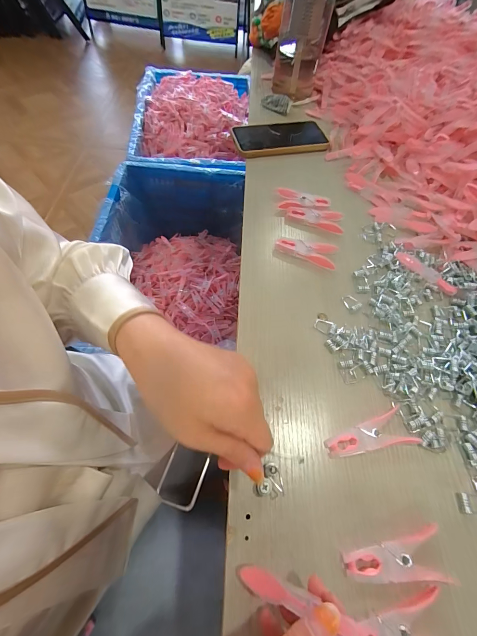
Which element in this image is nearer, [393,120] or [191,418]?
[191,418]

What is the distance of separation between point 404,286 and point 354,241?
8.7 centimetres

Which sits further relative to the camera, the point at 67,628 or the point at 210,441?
the point at 67,628

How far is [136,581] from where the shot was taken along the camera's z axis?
0.354 metres

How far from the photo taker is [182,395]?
200 millimetres

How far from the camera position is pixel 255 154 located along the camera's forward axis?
440 mm

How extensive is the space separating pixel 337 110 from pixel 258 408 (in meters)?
0.578

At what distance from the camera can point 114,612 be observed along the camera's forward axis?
339mm

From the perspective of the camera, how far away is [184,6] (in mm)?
1805

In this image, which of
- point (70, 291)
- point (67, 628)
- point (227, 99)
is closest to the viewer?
point (70, 291)

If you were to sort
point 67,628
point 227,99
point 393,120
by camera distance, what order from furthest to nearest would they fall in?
point 227,99, point 393,120, point 67,628

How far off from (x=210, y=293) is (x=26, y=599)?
28.44 inches

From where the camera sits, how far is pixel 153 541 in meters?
0.381

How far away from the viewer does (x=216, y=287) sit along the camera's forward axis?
2.910 feet

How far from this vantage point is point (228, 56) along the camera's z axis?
6.672ft

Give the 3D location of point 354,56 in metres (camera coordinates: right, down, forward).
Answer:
(0.233, -0.527, 0.540)

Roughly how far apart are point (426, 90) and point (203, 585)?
78.8 centimetres

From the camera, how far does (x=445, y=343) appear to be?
0.315 metres

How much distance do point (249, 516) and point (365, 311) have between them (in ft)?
0.765

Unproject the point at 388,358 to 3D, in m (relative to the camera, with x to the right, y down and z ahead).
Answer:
(0.158, 0.041, 0.304)

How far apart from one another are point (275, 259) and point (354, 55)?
52.2 cm

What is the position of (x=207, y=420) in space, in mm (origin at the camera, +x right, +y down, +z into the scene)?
(-20, 66, 199)

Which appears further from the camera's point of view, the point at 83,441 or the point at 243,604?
the point at 83,441
